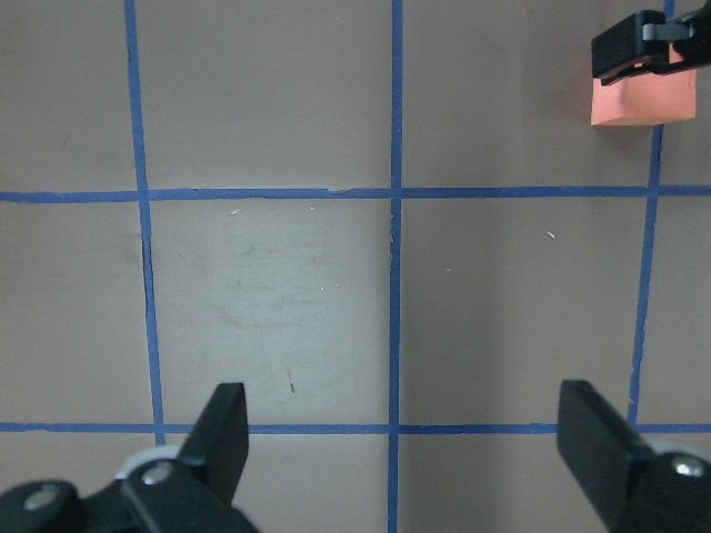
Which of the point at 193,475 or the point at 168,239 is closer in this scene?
the point at 193,475

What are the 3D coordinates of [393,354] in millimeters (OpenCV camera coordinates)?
(29, 89, 517)

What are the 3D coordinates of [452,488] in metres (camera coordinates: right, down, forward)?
(0.091, 0.232, 0.540)

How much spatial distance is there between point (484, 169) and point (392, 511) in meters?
0.363

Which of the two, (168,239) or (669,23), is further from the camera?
(168,239)

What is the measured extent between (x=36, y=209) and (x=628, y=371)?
599 millimetres

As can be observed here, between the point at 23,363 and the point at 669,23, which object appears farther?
the point at 23,363

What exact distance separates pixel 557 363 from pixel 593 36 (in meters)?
0.308

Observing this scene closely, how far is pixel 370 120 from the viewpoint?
1.569 feet

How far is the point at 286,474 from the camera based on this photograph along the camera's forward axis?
54.0 cm

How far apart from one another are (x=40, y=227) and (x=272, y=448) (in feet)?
1.035

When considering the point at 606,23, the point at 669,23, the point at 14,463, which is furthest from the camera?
the point at 14,463

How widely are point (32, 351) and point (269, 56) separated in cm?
37.4

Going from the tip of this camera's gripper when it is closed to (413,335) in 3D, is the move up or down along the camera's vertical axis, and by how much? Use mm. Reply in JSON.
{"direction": "down", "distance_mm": 31}

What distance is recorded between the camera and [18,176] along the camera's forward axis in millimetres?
491

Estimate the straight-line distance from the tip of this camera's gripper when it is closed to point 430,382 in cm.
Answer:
37.5

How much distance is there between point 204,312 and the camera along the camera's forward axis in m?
0.512

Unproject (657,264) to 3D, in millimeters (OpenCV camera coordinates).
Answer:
(280, 0, 498)

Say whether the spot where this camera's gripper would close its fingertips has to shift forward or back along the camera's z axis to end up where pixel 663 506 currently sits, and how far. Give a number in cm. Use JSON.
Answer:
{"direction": "back", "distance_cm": 7.4}

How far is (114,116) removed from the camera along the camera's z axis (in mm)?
480

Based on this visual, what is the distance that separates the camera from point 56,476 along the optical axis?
544 mm

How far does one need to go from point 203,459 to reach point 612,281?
478mm

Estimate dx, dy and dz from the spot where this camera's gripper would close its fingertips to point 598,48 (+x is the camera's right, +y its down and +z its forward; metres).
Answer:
(0.155, -0.193, 0.210)

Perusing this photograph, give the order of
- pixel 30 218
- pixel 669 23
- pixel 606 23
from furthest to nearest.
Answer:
pixel 30 218
pixel 606 23
pixel 669 23

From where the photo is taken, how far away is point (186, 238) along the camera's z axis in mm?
499

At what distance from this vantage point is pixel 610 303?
505 millimetres

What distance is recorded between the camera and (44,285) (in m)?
0.509
